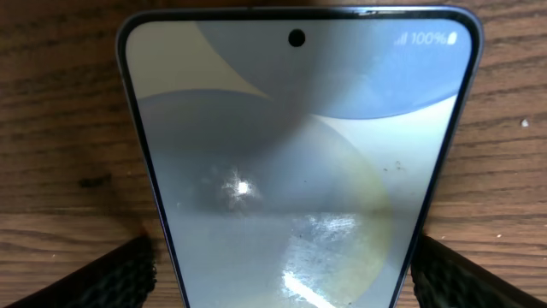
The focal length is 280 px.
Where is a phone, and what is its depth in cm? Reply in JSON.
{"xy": [297, 101], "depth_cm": 6.4}
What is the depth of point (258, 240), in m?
0.086
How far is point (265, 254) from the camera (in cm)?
8.9
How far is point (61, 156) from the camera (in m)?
0.078
